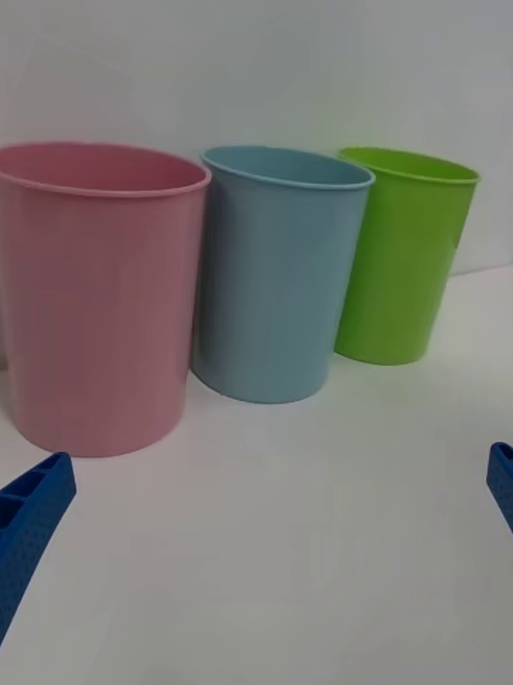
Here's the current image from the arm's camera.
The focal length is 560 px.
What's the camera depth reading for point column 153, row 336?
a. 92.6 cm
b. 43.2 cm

b

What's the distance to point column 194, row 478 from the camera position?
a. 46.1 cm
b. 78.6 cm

a

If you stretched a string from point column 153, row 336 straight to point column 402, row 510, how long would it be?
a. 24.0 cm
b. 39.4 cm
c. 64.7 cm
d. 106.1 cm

a

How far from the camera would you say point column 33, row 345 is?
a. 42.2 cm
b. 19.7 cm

a

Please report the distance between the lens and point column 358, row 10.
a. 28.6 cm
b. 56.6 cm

b

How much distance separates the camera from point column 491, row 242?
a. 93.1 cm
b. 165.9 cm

a

